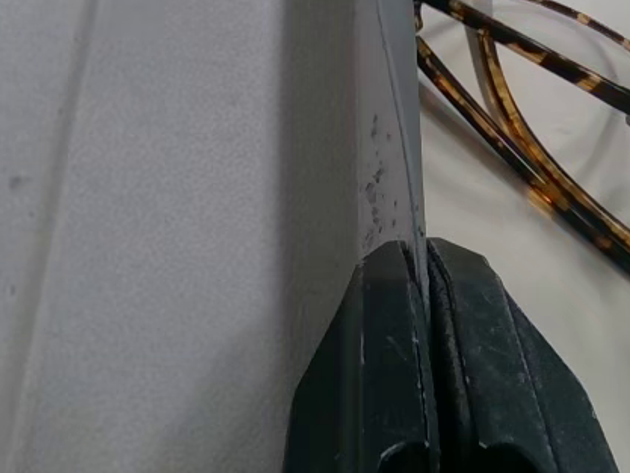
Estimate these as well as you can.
**Does the camera see the spot at column 227, row 186 from a shorter distance than the spot at column 553, row 414? Write 1 for yes and 0 for no.**
0

**what is distance of the spot at column 27, row 30 to the camera
(Unit: millimeters) No need to be exact.**
112mm

**Tell me how far into the scene the spot at column 568, row 265 sits, measured from the camera. (Unit: millimeters) No need to be exact.**
112mm

